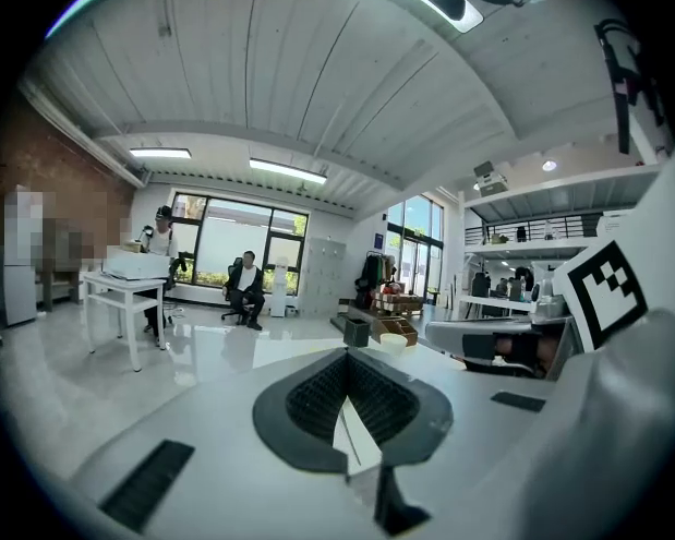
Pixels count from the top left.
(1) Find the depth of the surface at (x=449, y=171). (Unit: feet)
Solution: 6.1 feet
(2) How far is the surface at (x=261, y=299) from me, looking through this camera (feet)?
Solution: 8.3 feet
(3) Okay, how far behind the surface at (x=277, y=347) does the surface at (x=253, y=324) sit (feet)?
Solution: 6.2 feet
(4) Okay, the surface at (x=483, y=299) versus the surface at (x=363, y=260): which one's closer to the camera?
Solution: the surface at (x=483, y=299)
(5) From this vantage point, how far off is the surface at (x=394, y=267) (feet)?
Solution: 14.8 feet
